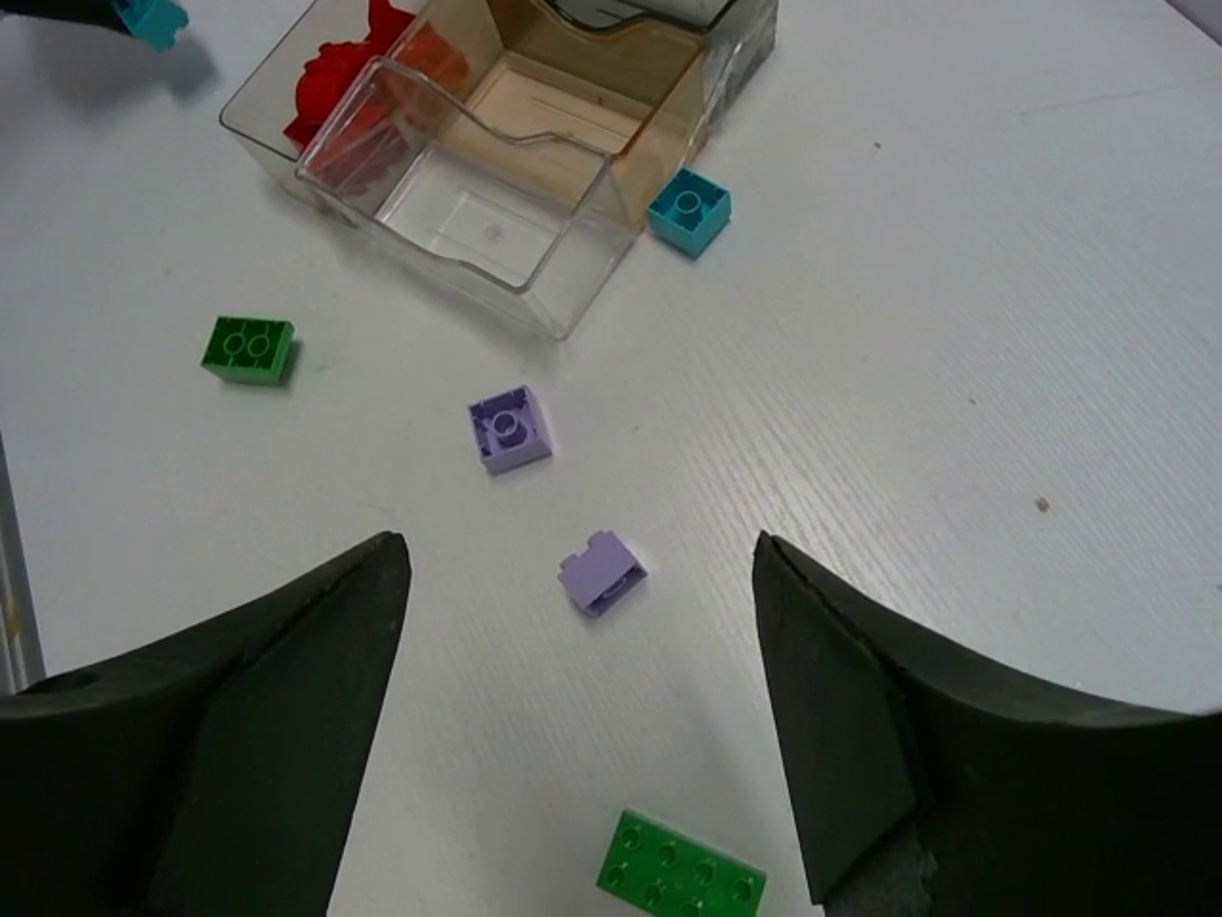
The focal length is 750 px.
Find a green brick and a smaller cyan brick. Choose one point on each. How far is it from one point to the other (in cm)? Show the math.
Green brick: at (249, 348), depth ≈ 41.5 cm
Smaller cyan brick: at (690, 211), depth ≈ 38.6 cm
Offset across the image ≈ 25.2 cm
Depth offset = 41.5 - 38.6 = 2.9 cm
Straight-line distance = sqrt(offset across the image^2 + depth offset^2) = sqrt(25.2^2 + 2.9^2) = 25.4 cm
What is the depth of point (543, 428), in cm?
37.7
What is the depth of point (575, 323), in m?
0.400
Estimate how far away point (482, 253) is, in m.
0.426
